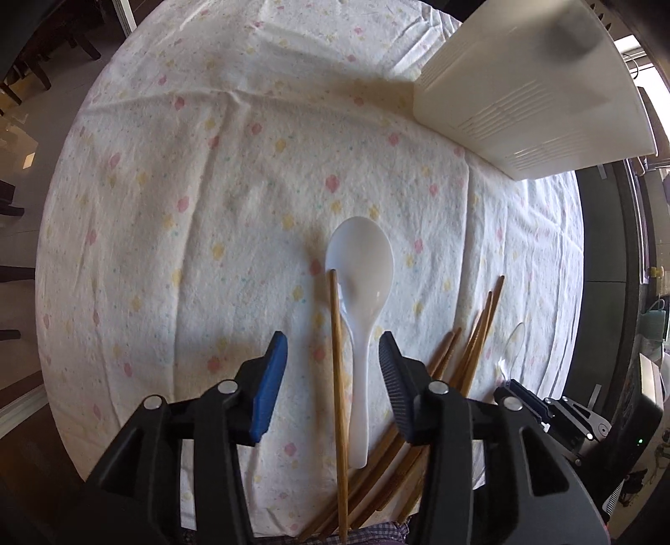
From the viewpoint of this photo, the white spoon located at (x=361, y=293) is 14.0 cm away.
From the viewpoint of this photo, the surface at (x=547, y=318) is 20.6 cm away.
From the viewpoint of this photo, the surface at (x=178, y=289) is 12.1 cm away.
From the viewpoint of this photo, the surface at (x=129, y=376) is 11.1 cm away.
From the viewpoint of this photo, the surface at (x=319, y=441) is 14.2 cm away.
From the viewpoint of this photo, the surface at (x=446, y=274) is 16.3 cm away.
